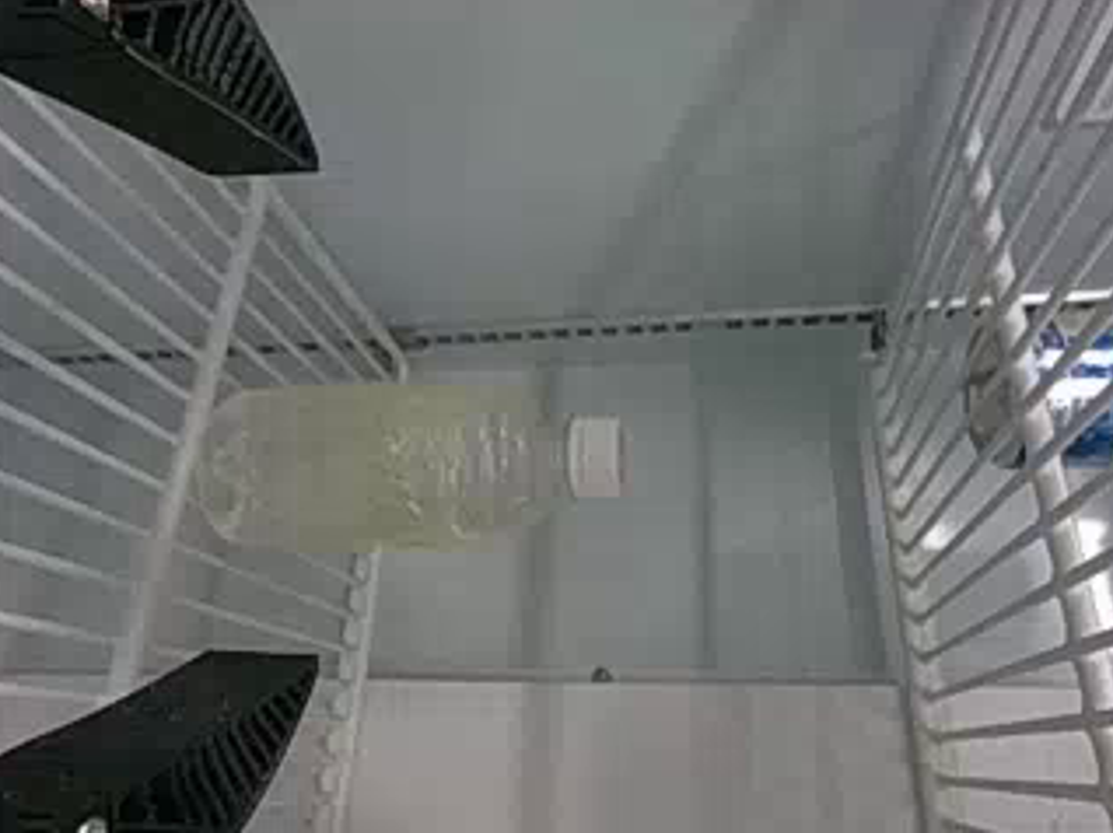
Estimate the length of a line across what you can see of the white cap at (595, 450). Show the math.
Physical span: about 2.7 cm
Endpoints: (595, 418), (595, 495)
Apparent span = 495 - 418 = 77 px
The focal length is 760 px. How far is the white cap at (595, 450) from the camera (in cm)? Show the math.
Depth = focal length * physical span / apparent span = 760 * 2.7 / 77 = 26.6 cm
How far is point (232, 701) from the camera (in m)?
0.141
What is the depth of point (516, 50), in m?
0.268
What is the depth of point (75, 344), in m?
0.469
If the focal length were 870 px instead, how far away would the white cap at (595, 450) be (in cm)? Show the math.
Depth = focal length * physical span / apparent span = 870 * 2.7 / 77 = 30.5 cm
